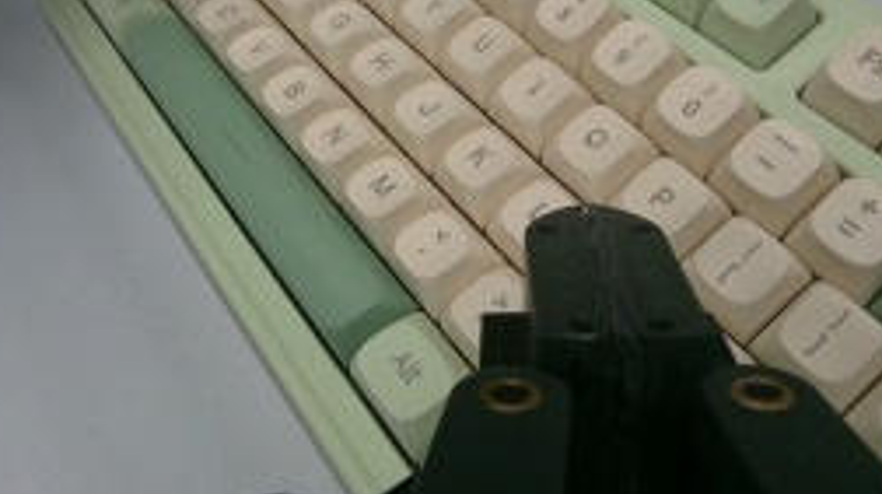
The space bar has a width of 1.6cm.
